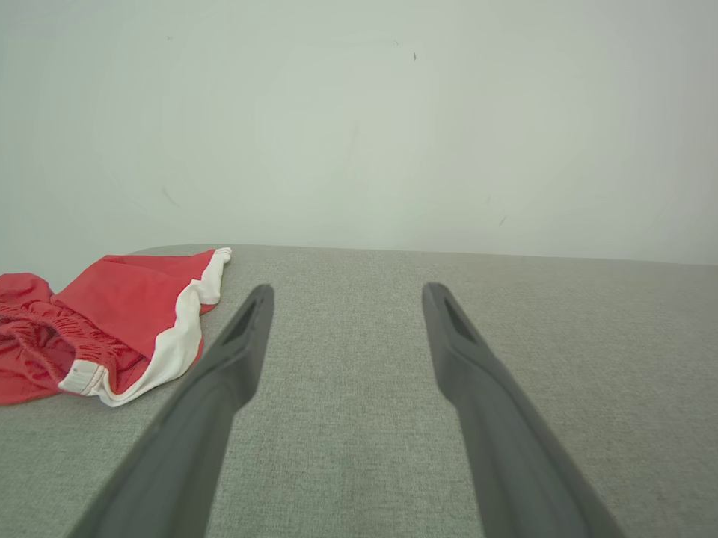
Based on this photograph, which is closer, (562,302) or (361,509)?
(361,509)

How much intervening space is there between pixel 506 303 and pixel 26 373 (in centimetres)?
39.8

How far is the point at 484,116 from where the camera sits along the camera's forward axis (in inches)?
22.36

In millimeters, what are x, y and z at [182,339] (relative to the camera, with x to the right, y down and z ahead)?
(-130, 52, 258)

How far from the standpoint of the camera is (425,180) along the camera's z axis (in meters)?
0.606

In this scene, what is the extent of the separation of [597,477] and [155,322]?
1.037 feet

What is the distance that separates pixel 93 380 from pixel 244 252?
0.260 metres

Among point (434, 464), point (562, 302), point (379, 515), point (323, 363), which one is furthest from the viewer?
point (562, 302)

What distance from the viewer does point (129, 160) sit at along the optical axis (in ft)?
1.907

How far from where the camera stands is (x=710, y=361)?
11.47 inches

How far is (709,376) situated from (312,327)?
316mm

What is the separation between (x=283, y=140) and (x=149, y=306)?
1.227 ft

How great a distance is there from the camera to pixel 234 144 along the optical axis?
577mm

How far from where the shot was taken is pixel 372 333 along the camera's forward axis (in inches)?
11.87

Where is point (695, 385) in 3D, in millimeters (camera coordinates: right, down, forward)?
(254, 88, 266)

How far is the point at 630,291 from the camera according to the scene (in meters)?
0.400

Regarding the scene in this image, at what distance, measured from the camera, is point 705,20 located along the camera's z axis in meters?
0.520

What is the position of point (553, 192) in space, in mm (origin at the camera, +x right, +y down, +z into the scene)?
(326, -129, 617)

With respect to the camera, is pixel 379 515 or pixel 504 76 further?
pixel 504 76

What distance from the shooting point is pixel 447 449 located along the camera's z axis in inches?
8.38

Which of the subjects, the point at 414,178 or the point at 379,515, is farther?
the point at 414,178

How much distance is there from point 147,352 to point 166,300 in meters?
0.068

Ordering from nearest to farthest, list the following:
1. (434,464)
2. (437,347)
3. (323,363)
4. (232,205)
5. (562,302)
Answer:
(437,347) < (434,464) < (323,363) < (562,302) < (232,205)
